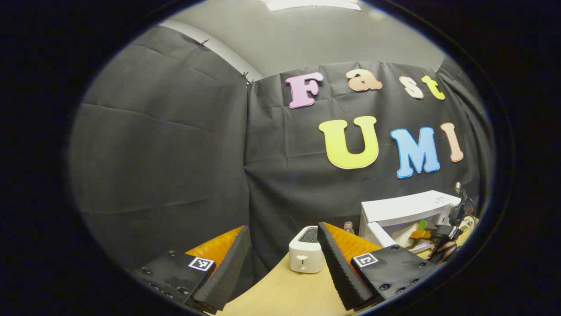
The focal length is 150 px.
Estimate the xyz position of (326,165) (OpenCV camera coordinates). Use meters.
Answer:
(0.246, 0.045, 0.732)

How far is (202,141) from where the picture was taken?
2.095 feet

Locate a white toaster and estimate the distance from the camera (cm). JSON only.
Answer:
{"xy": [303, 253], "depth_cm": 38.0}

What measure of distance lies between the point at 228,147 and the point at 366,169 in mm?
778

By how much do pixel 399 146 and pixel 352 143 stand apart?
0.999ft

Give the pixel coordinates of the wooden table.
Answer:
(281, 293)

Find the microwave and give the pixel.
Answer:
[406,208]

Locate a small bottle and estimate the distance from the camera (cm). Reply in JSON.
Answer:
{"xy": [348, 227], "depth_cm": 44.9}

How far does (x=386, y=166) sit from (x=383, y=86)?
0.644m

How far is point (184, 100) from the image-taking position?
56.1 cm

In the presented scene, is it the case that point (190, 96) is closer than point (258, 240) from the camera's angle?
Yes

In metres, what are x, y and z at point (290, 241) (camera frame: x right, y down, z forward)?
(0.061, 0.580, 0.740)

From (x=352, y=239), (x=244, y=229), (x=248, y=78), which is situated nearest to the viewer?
(x=352, y=239)

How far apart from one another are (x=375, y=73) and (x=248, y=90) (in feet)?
3.544

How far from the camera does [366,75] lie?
0.758m

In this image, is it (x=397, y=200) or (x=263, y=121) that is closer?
(x=397, y=200)

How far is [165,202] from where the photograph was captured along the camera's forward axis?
411 millimetres

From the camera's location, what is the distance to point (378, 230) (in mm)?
277

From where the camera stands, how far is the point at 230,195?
28.30 inches

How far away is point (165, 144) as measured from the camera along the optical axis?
463mm

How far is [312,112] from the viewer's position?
2.801 ft
